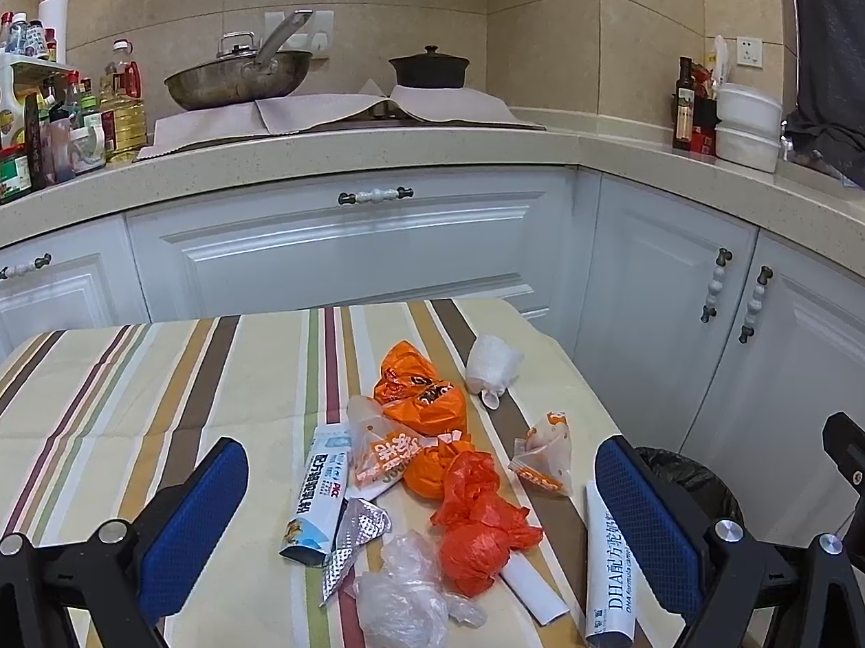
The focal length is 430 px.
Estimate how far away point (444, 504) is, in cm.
24.0
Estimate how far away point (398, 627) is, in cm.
16.8
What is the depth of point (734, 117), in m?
0.703
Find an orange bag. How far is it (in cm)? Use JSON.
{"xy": [412, 396], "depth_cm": 34.5}
